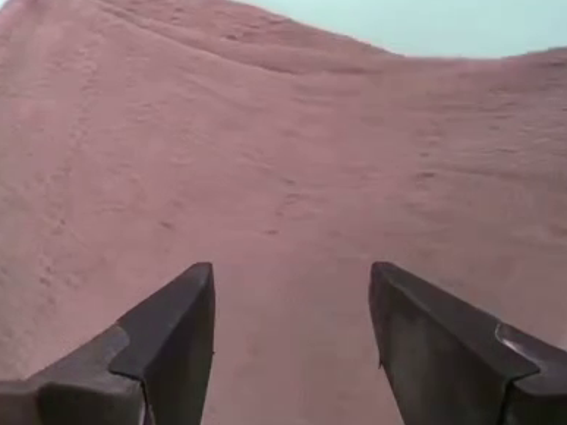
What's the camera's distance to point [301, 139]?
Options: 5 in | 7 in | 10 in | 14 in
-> 10 in
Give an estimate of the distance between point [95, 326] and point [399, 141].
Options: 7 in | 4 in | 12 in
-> 7 in
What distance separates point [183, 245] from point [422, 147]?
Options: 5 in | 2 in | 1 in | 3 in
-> 5 in
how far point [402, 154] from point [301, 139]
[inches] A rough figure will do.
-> 2 in
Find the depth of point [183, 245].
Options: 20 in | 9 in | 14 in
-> 9 in
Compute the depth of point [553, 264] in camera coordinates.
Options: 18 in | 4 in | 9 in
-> 9 in
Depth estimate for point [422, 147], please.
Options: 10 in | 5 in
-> 10 in
